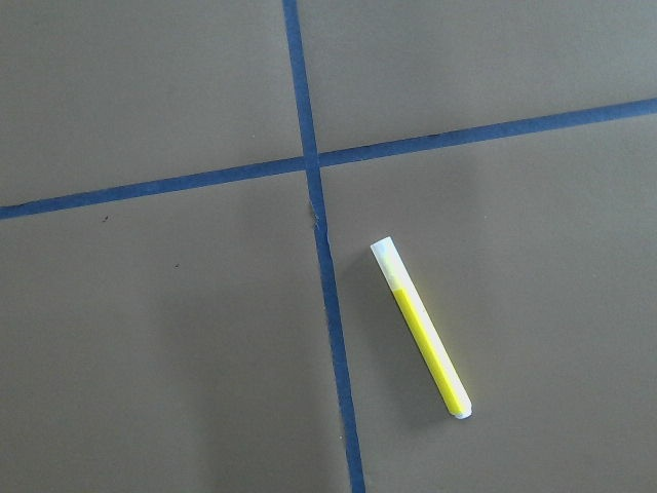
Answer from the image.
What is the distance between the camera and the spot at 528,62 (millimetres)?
Approximately 332 millimetres.

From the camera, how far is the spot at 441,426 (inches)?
Roughly 13 inches.

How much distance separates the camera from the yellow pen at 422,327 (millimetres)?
Its depth is about 325 millimetres.

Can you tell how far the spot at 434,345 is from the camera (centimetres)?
33 centimetres from the camera.

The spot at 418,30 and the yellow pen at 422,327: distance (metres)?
approx 0.21 metres

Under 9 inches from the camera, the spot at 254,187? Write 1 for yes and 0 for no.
0

